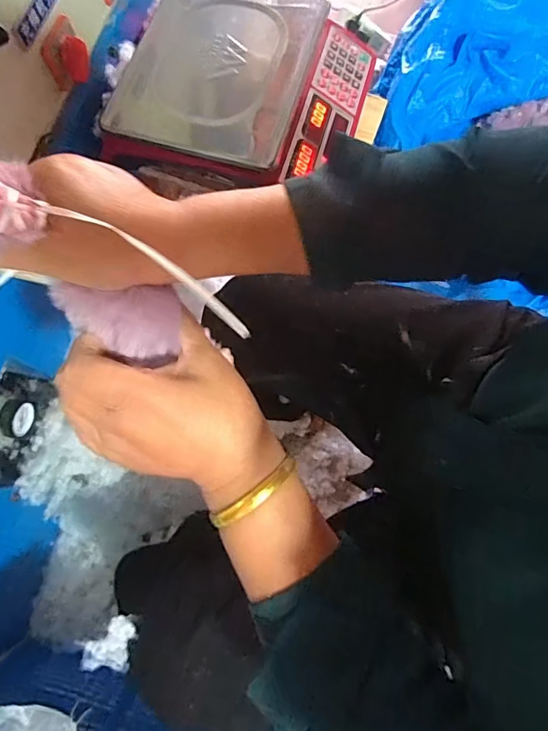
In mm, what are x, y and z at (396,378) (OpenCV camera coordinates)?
(121, 7, 460)

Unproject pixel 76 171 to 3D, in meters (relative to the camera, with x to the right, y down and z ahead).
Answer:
(-0.109, -0.109, 0.241)

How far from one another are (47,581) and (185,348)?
0.708 metres

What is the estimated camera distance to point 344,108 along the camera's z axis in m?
0.602

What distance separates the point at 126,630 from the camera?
45.1 centimetres

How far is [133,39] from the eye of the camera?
0.591 metres

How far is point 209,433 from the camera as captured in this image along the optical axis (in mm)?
272

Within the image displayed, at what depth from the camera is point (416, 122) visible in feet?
3.031

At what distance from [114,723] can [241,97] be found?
35.97 inches

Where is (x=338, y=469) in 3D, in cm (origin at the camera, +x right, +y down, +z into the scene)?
(13.6, 20.1, 100.3)

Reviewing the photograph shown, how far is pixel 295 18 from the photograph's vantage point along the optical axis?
0.563 metres

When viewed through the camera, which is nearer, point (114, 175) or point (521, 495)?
point (521, 495)

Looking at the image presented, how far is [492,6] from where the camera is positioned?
90.6 centimetres

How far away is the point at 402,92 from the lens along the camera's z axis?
3.027ft

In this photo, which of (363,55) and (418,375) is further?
(363,55)

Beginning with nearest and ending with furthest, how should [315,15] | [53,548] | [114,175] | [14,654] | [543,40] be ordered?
[114,175] < [315,15] < [14,654] < [53,548] < [543,40]

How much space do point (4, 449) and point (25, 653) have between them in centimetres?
31.1

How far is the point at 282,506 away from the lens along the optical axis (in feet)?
0.950

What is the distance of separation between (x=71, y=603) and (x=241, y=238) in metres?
0.784

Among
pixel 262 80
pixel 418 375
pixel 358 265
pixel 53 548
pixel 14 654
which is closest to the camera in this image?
pixel 358 265

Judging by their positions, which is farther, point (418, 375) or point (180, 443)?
point (418, 375)

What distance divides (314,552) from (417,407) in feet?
0.691

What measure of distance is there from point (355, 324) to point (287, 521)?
0.753ft
